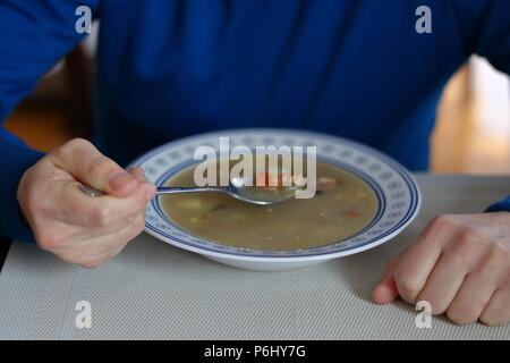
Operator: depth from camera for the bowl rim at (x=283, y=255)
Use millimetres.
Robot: Roughly 793 millimeters.
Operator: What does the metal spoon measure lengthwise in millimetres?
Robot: Roughly 182 millimeters.
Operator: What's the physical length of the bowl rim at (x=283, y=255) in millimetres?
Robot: Roughly 241 millimeters.
